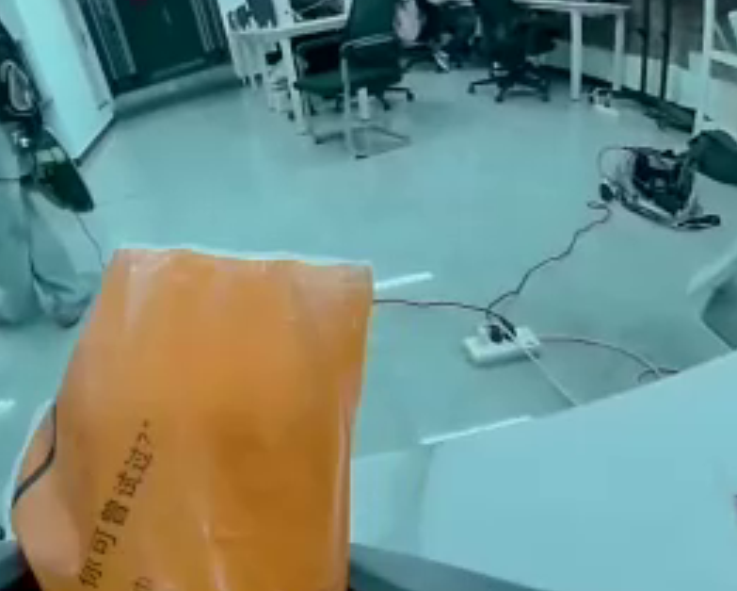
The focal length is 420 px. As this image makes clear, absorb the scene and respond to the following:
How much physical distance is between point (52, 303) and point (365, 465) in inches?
57.30

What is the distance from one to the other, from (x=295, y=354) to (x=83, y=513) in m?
0.048

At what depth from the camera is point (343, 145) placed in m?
2.749

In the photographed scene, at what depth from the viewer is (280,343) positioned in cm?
7.4

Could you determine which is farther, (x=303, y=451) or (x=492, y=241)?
(x=492, y=241)

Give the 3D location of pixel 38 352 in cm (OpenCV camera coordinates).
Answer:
(-114.5, 19.6, 119.1)

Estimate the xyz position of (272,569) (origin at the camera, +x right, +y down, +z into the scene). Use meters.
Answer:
(-0.012, 0.044, 0.060)

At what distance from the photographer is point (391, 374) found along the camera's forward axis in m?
1.164

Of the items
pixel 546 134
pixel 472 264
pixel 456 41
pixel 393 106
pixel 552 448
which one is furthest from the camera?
pixel 456 41

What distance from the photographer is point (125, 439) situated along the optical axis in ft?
0.208

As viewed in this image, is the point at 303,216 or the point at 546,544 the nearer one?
the point at 546,544

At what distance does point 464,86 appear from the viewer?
3969 millimetres

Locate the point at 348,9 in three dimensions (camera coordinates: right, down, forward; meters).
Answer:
(0.006, -1.902, 2.740)

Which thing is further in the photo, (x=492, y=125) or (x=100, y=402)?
(x=492, y=125)

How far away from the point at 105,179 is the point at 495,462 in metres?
3.229

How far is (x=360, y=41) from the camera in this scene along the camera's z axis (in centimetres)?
217.1

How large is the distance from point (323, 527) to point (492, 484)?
431 mm

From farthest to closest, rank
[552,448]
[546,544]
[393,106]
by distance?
[393,106] → [552,448] → [546,544]

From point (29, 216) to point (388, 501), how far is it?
146.8 cm

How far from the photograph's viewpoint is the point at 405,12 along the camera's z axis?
3.227 m

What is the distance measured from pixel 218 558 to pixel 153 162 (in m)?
3.417

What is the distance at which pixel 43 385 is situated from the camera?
1.062 m

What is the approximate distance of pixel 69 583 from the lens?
0.051m
